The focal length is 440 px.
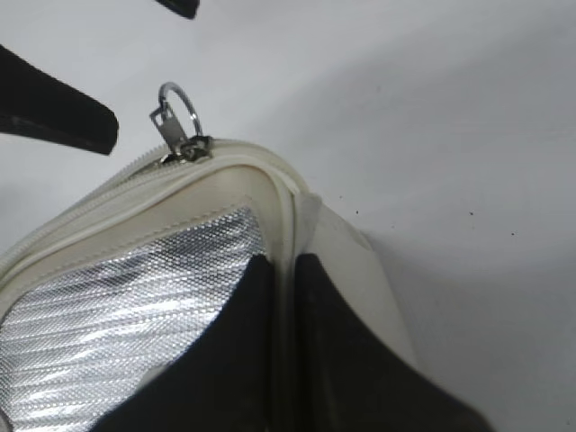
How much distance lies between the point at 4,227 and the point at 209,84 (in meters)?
0.214

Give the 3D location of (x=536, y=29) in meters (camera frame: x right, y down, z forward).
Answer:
(0.138, -0.095, 0.249)

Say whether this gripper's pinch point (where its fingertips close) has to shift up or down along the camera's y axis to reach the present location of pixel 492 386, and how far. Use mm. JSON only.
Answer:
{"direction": "down", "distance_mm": 59}

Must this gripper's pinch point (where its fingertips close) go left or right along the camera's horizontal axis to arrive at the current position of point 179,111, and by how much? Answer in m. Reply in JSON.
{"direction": "left", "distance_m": 0.084}

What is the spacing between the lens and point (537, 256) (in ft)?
0.690

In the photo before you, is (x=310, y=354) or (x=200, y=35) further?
(x=200, y=35)

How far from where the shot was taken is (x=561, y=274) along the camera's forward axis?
20.4cm

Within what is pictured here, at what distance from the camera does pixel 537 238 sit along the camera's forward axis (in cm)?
21.3

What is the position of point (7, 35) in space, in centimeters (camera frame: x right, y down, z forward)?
(-31.1, -18.1, 48.9)

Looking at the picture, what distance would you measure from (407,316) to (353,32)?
7.43 inches

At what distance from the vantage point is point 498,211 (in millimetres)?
224

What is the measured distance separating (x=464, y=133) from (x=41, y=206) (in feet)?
1.070

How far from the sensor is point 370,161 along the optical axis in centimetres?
26.2

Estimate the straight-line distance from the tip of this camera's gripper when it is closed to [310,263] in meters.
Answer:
0.016

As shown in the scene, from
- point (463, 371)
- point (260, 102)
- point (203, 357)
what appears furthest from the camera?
point (260, 102)

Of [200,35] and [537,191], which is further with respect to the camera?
[200,35]

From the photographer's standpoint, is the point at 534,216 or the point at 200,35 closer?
the point at 534,216

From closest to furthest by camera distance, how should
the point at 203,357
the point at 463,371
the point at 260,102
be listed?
the point at 203,357
the point at 463,371
the point at 260,102

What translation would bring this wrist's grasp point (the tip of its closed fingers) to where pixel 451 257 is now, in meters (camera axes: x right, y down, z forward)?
(0.083, 0.004, 0.105)

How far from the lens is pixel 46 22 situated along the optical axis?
1.524 ft

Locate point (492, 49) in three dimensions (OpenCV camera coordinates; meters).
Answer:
(0.116, -0.086, 0.255)

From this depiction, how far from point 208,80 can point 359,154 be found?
143mm

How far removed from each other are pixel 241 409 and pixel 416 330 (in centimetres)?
18.1

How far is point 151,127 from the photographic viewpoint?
0.348 meters

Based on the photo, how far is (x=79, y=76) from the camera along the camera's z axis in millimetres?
408

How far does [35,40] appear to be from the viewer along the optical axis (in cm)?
46.2

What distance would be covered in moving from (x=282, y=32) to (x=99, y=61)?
0.604 ft
